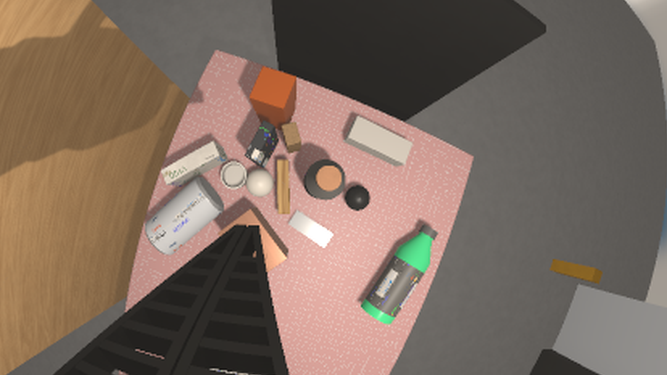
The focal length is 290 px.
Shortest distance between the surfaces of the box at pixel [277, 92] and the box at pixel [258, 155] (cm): 1.5 cm
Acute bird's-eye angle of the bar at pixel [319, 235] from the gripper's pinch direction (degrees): 34 degrees
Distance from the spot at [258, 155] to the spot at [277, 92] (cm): 8.0 cm
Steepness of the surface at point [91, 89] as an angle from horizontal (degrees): 90 degrees
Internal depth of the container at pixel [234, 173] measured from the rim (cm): 1.6 cm
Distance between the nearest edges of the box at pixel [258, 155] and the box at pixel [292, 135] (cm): 0.9 cm
